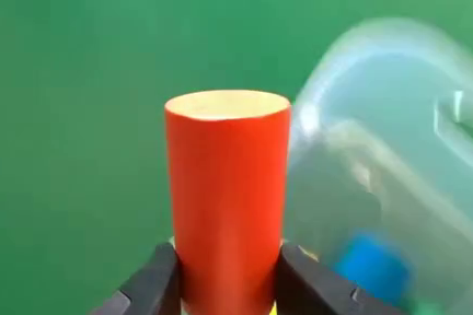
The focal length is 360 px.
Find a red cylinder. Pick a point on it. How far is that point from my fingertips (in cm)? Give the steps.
Where the fingertips would meet: pixel (232, 260), depth ~ 10.9 cm
Red cylinder: pixel (226, 208), depth ~ 8.7 cm
Ahead = object depth - fingertip depth = 8.7 - 10.9 = -2.2 cm
Right of the fingertips ~ -0.4 cm
Down from the fingertips ~ -1.6 cm
Distance = sqrt(ahead**2 + right**2 + down**2) = sqrt((-2.2)**2 + (-0.4)**2 + (-1.6)**2) = 2.7 cm
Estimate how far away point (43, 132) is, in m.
0.233
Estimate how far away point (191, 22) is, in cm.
21.9
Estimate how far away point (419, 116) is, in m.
0.196
